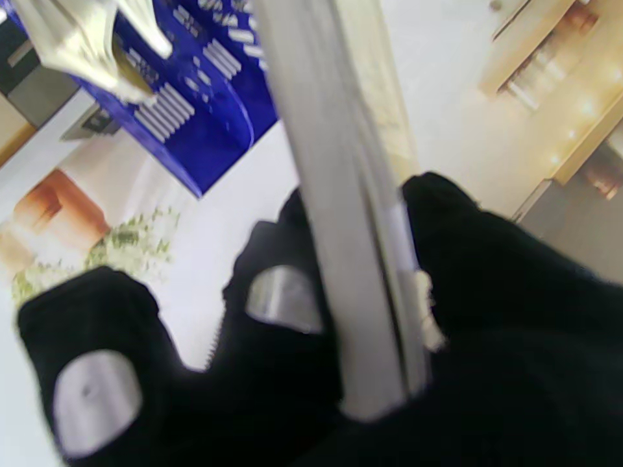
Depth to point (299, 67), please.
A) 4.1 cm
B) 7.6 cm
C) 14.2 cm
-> B)
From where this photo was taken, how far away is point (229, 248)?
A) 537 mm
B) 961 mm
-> A)
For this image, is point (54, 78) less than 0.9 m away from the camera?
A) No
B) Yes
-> B)
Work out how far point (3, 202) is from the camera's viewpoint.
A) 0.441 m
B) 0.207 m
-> A)
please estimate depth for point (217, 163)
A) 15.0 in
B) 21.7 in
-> A)
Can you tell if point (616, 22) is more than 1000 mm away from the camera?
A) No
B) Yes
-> A)
